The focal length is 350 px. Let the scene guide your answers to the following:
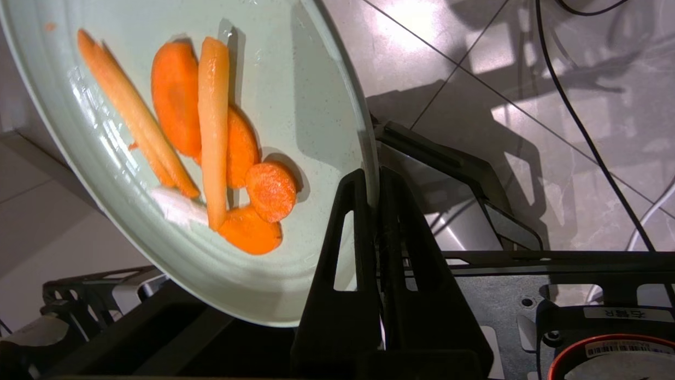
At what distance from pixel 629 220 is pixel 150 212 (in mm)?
830

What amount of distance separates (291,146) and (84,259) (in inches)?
47.04

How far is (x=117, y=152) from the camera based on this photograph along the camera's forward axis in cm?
19.6

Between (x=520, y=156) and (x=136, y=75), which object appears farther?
(x=520, y=156)

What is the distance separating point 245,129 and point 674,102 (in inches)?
28.31

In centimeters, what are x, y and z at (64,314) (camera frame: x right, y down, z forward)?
(-41.0, 18.8, 52.9)

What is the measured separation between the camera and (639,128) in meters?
0.591

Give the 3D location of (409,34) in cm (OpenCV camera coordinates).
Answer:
(13.3, -28.7, 65.0)

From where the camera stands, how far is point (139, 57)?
0.162 metres

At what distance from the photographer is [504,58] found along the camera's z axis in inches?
24.19

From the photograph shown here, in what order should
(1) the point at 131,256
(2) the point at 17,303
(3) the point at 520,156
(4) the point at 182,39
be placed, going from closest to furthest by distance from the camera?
(4) the point at 182,39 < (3) the point at 520,156 < (2) the point at 17,303 < (1) the point at 131,256

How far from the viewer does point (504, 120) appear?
2.187 ft

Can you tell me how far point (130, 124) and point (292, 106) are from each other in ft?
0.298

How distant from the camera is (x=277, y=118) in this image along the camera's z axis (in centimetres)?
14.5

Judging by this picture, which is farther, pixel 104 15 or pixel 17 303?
pixel 17 303

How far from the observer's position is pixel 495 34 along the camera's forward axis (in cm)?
59.9

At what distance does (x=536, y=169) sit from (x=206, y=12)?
28.19 inches

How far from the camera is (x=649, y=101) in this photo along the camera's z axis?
0.567m

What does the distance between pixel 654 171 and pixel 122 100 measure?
806mm

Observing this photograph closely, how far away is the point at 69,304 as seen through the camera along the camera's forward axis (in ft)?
1.757

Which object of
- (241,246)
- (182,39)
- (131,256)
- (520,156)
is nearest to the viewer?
(182,39)

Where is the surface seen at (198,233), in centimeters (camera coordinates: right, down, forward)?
(-8.0, 2.5, 20.3)

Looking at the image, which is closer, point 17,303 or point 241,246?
point 241,246
